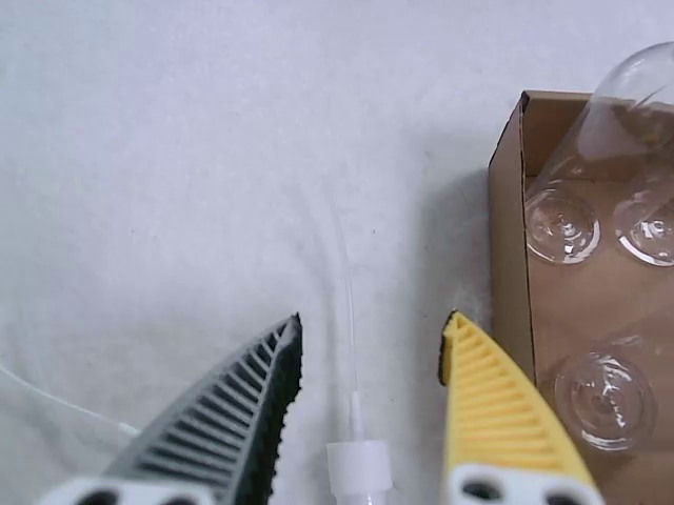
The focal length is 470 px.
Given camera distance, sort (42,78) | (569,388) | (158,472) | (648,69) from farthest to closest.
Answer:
1. (42,78)
2. (569,388)
3. (648,69)
4. (158,472)

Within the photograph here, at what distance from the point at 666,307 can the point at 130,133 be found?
0.276m

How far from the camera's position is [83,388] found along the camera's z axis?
19.7 cm

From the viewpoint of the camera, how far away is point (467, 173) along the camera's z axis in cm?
24.3

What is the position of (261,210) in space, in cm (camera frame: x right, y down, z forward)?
(-3.7, -2.2, 23.5)

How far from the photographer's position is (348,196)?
23.8 centimetres

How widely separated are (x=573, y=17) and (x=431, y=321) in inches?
8.81

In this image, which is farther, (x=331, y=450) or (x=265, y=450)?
(x=331, y=450)

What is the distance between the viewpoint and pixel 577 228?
0.223m

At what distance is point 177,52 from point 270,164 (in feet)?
0.341

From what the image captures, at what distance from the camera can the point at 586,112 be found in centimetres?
16.6

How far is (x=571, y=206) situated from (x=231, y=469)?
204 mm

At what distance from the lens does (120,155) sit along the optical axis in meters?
0.252

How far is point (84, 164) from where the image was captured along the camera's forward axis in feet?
0.818

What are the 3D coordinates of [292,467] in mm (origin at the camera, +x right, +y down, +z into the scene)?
(-17, 81, 182)

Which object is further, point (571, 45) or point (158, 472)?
point (571, 45)

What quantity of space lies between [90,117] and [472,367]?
0.249m

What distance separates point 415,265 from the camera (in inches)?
8.66

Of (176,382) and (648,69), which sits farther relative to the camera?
(176,382)

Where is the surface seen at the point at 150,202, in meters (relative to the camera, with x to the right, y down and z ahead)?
(-0.093, -0.026, 0.238)

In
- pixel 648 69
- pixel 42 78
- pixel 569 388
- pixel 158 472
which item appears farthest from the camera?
pixel 42 78

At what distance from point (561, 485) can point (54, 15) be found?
367 mm

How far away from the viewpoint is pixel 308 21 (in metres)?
0.298
